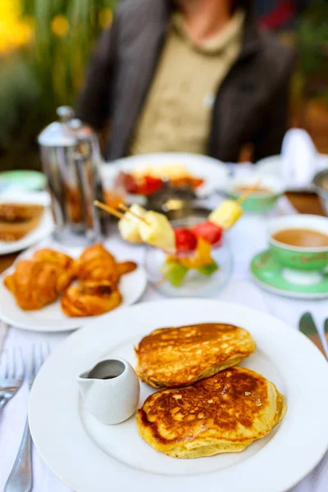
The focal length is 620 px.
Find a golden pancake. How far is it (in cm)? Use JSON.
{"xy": [211, 415], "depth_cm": 53.6}
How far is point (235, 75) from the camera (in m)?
1.32
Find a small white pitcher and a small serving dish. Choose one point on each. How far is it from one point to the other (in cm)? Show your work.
Small white pitcher: at (110, 390), depth ≈ 54.2 cm
Small serving dish: at (189, 275), depth ≈ 76.2 cm
Difference in the image plane ≈ 12.0 cm
Depth difference = 76.2 - 54.2 = 22.0 cm
Straight-line distance = sqrt(difference in the image plane^2 + depth difference^2) = sqrt(12.0^2 + 22.0^2) = 25.1 cm
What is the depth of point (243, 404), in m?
0.54
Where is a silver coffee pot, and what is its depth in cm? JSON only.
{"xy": [74, 179], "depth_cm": 83.9}
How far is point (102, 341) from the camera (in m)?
0.64
